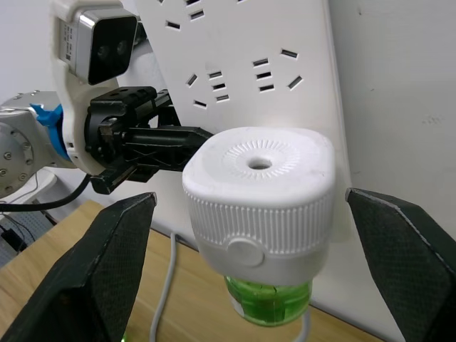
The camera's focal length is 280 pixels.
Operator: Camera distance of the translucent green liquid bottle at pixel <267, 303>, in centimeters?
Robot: About 12.4 cm
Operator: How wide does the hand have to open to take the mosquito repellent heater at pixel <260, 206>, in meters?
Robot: About 0.051 m
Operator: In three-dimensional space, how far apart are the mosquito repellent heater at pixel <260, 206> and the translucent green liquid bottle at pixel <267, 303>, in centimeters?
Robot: About 6.0 cm
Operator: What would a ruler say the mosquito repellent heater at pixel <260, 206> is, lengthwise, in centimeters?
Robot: About 9.5 cm
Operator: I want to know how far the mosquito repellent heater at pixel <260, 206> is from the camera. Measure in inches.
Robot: About 3.4 in
